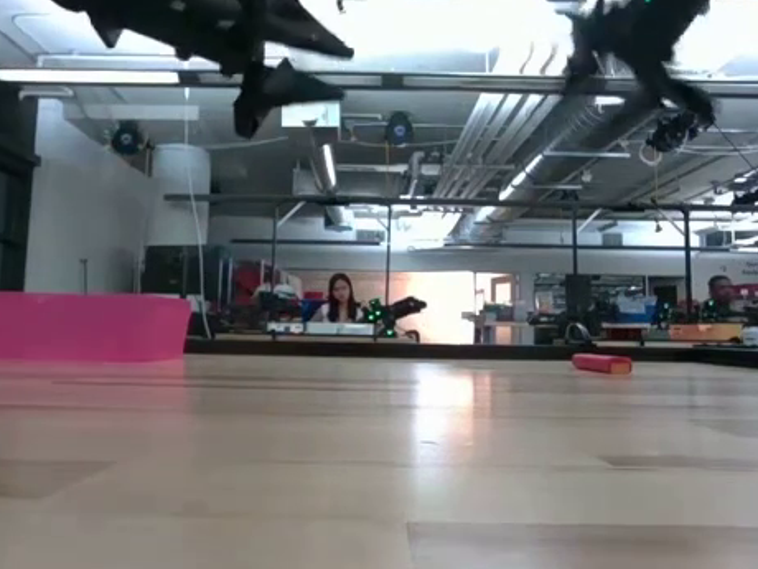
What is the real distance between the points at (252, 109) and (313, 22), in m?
0.117
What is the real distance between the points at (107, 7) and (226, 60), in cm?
10.6
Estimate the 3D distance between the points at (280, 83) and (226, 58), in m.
0.050
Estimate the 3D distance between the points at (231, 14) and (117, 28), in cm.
11.4
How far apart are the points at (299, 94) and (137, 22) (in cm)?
14.3
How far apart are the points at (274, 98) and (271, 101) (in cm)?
0.5
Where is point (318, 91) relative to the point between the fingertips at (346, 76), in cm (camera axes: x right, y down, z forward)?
-2.5, 0.8, 1.4
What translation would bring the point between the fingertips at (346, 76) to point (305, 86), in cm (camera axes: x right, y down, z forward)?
-3.6, 0.2, 1.7
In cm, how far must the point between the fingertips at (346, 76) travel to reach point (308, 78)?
4.2
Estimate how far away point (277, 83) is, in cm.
46.8
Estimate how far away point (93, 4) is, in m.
0.436
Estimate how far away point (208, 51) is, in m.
0.443
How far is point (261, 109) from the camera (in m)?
0.475
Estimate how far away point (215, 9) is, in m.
0.426
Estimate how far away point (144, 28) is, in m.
0.448
